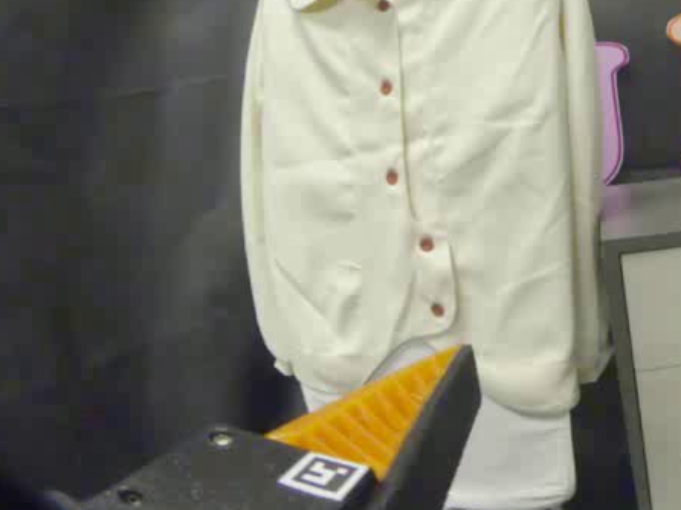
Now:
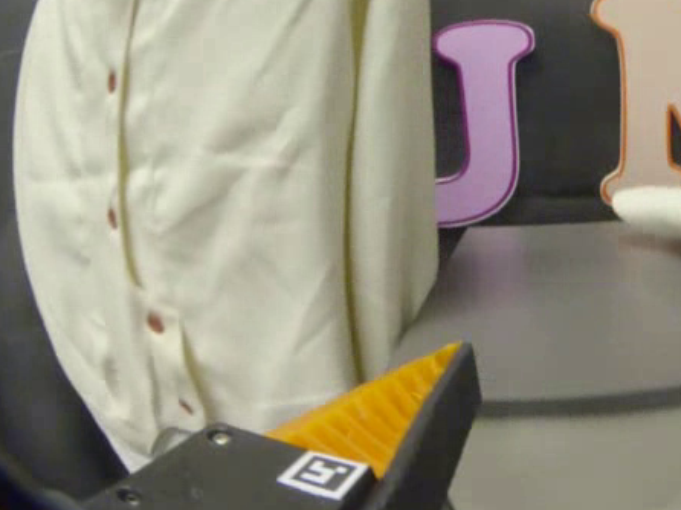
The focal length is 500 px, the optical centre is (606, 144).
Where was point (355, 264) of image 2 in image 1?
[577, 180]
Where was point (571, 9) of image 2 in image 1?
[652, 31]
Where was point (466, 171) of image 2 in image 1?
hidden
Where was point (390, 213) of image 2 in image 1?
[593, 150]
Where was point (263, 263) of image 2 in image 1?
[524, 183]
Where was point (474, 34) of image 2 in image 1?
hidden
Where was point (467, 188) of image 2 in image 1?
hidden
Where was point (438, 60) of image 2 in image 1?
hidden
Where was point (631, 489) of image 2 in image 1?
out of view
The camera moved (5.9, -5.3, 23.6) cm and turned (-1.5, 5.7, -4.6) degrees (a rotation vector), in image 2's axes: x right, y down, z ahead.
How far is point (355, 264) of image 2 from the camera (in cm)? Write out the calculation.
Match in image 1: (577, 180)
Lens distortion: too large to triangulate
Depth ≈ 24.0 cm
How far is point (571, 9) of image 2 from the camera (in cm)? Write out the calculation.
Match in image 1: (652, 31)
Lens distortion: too large to triangulate
Depth ≈ 59.5 cm
